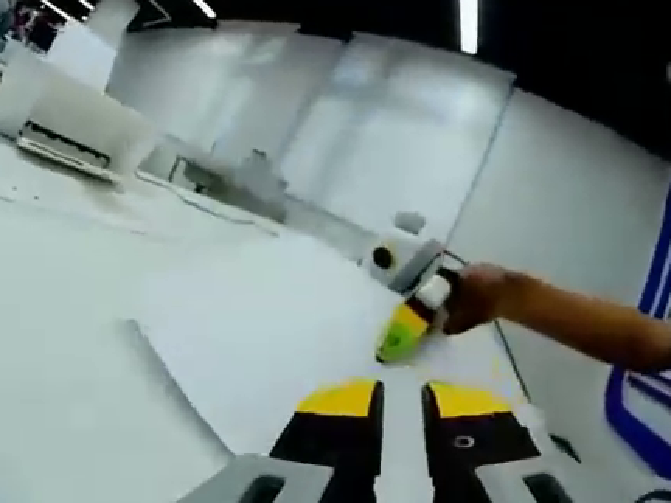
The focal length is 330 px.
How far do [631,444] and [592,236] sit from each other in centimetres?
150.4

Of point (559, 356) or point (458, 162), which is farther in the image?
point (458, 162)

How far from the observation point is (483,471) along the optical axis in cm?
5.1

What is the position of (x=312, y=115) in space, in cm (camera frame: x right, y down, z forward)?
(-23.8, -122.3, 280.6)

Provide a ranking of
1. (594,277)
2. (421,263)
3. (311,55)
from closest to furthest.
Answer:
(421,263) → (594,277) → (311,55)

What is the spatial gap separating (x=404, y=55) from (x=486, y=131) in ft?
3.62

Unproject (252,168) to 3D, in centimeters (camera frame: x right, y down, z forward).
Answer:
(-65.2, -61.9, 240.5)

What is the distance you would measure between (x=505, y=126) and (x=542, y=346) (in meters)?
1.71

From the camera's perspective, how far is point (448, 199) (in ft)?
7.59

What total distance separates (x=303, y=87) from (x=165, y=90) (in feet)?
7.58

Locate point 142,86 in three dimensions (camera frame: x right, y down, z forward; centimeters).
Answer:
(-315.9, -242.5, 397.2)

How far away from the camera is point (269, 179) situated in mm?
2386

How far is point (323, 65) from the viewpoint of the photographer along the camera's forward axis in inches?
112.81

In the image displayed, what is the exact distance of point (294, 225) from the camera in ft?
8.93

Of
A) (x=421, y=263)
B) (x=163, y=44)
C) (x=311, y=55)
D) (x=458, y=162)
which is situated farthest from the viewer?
(x=163, y=44)

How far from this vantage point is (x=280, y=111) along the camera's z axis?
9.653 feet

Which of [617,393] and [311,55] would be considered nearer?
[617,393]

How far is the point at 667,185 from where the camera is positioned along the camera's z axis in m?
1.55

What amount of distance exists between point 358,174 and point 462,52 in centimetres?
150.8

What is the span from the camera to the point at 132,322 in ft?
0.66

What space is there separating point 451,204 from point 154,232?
7.232 ft

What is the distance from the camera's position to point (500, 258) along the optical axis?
2089 mm
